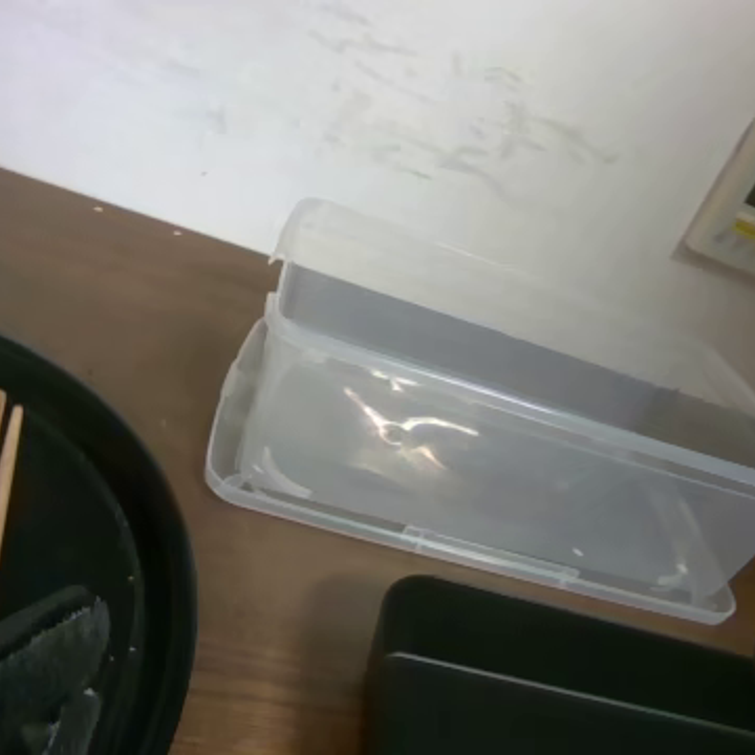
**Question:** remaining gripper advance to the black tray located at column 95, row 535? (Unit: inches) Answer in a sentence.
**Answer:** Counting only the direction the gripper points, the black tray located at column 95, row 535 is ahead of the jaw tips by 6.3 in.

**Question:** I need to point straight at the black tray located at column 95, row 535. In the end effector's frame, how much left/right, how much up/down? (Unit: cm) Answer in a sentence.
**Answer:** The alignment correction needed for the black tray located at column 95, row 535 in gripper coordinates is 14.2 cm to the left and 11.0 cm down.

